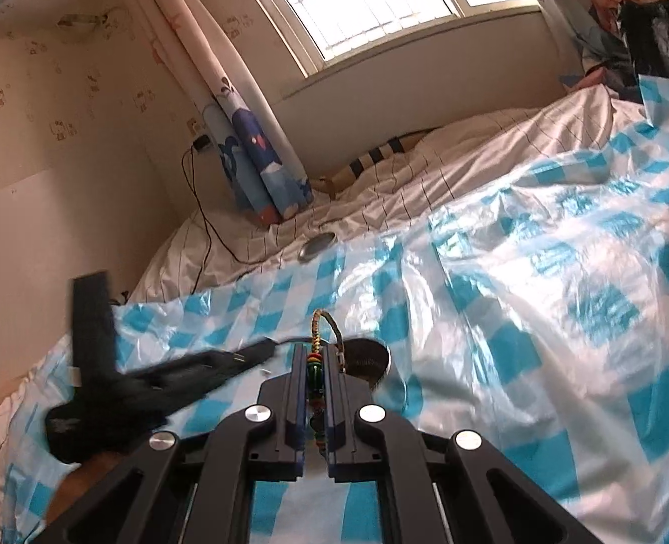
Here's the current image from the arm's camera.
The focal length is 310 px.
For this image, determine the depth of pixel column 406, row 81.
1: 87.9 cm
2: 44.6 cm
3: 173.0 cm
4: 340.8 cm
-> 1
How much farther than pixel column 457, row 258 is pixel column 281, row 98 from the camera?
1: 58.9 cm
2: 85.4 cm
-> 1
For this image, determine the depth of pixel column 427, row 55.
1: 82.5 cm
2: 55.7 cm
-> 1
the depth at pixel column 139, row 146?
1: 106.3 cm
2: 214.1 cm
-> 1
